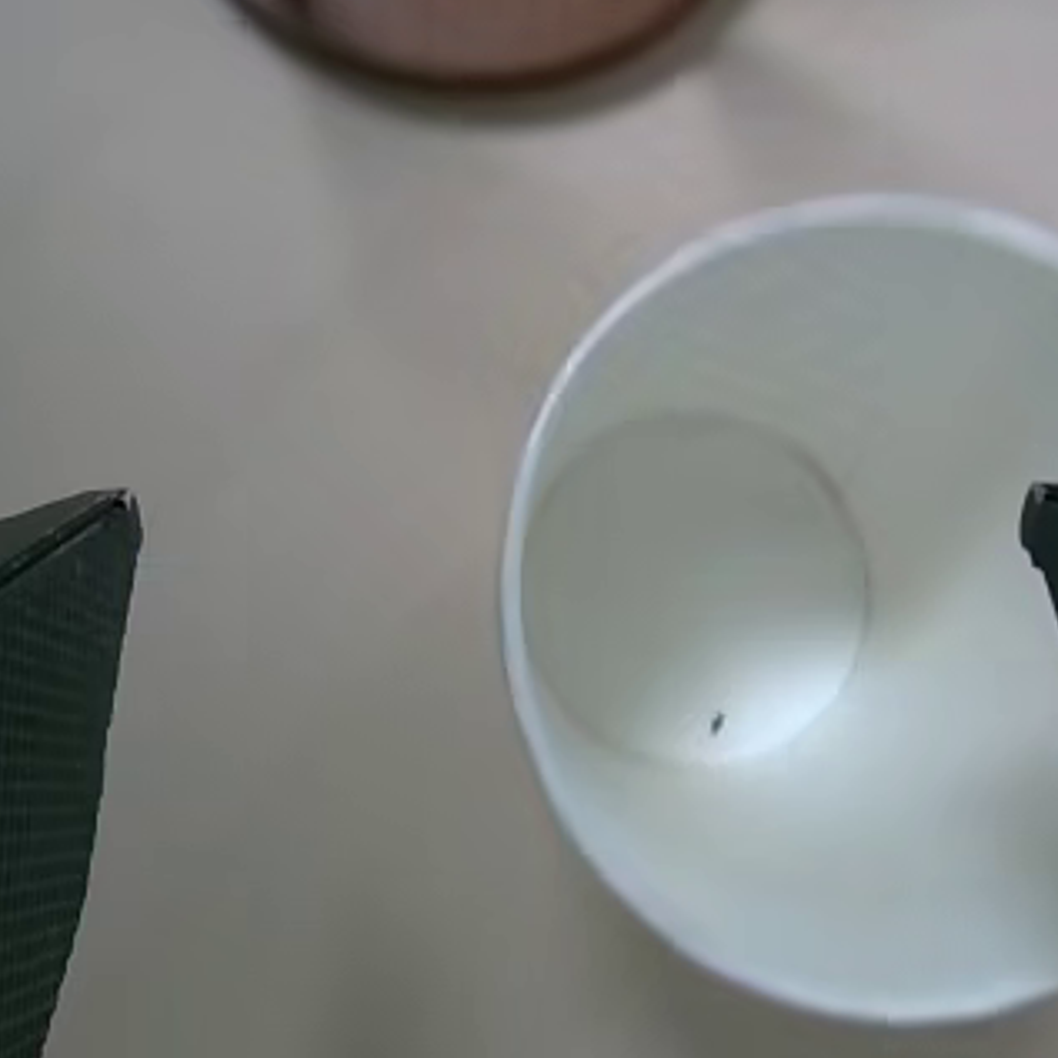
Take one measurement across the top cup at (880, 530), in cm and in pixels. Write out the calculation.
Actual size ≈ 7.5 cm
Endpoints: (748, 981), (974, 212)
Apparent size = √((974 − 748)² + (981 − 212)²) = 802 px
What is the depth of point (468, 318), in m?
0.209
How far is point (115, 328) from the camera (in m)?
0.206
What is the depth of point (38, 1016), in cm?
7.6
